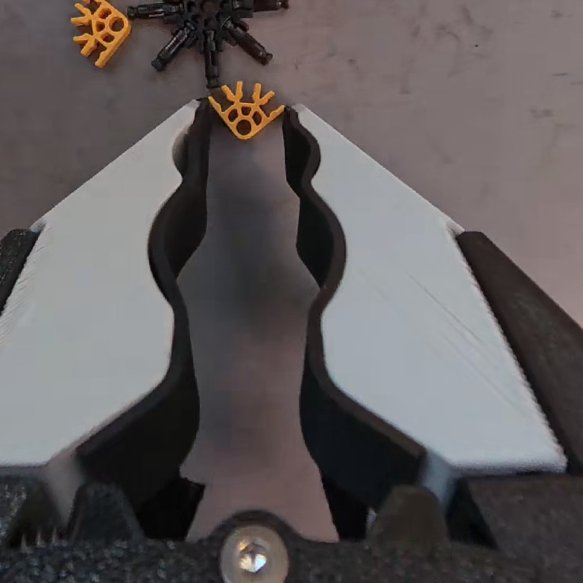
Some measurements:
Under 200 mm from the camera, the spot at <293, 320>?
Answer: yes
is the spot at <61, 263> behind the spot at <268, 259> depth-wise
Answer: no
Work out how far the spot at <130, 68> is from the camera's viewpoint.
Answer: Roughly 145 mm from the viewpoint.
